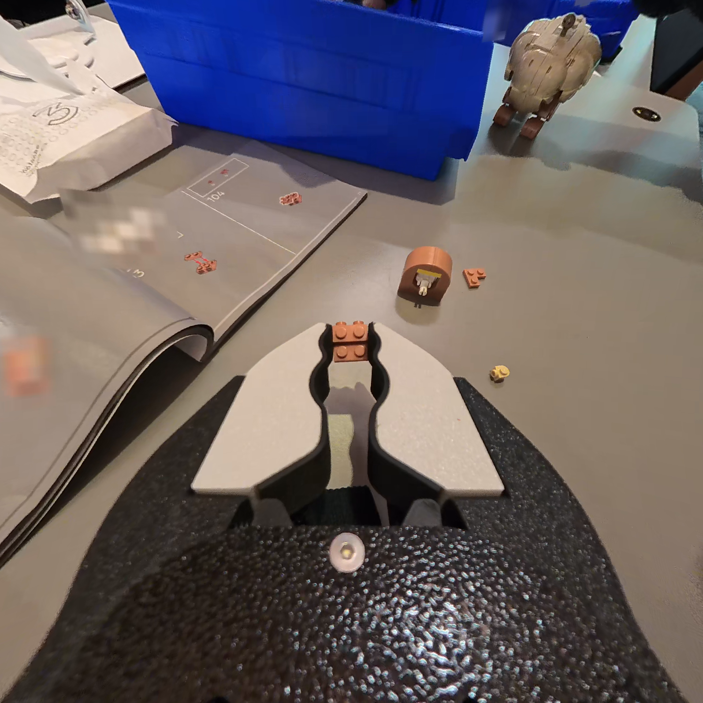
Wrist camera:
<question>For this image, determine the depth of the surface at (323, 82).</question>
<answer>The depth is 223mm.</answer>
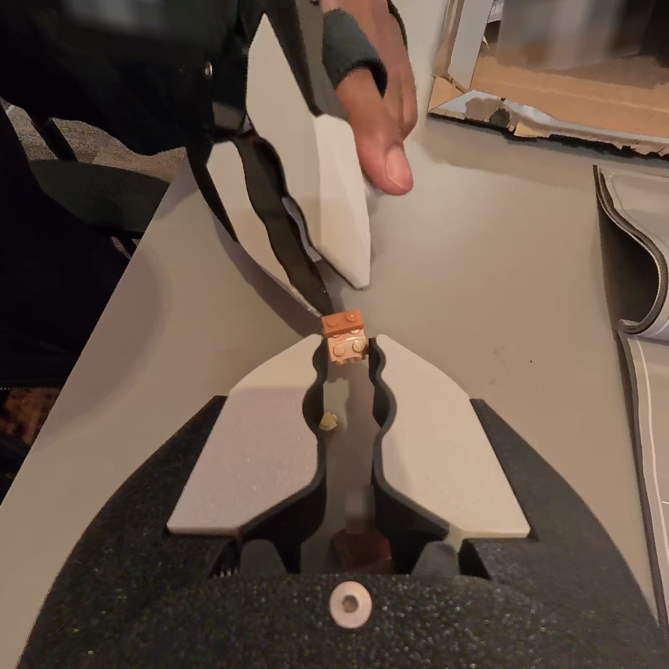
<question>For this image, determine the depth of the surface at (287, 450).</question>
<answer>The depth is 77mm.</answer>
